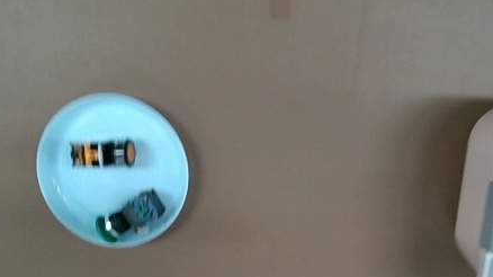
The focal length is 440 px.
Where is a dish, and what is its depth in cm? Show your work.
Pixel: (56, 189)
Endpoints: (36, 171), (189, 171)
Size in the image = 189 - 36 = 153 px
Physical size ≈ 19.0 cm
Distance from the camera = focal length × physical size / size in the image = 440 × 19.0 / 153 = 54.6 cm
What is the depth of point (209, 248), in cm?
56.1
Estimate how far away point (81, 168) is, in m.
0.541
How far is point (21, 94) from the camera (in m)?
0.528
